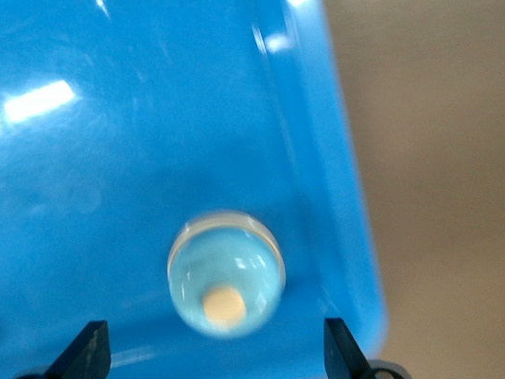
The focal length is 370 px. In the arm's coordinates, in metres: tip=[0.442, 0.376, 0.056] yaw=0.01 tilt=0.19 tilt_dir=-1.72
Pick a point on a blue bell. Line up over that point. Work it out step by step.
Blue bell: pixel (226, 273)
Spot straight below the gripper: (218, 305)
Offset right in the picture ≈ 0.004 m
Offset up in the picture ≈ 0.015 m
Picture right, in the arm's axes = (cos(yaw), sin(yaw)) = (cos(0.01), sin(0.01)) = (1.000, 0.010)
Picture up, in the arm's axes = (-sin(yaw), cos(yaw)) = (-0.010, 1.000)
Move = offset right × picture right + offset up × picture up = 0.004 × (1.000, 0.010) + 0.015 × (-0.010, 1.000) = (0.004, 0.015) m
New position = tip + move = (0.442, 0.376) + (0.004, 0.015) = (0.446, 0.391) m
Distance to move = √(0.004² + 0.015²) = 0.016 m
Lined up before moving (within 0.02 m)? 0.016 < 0.02, so yes
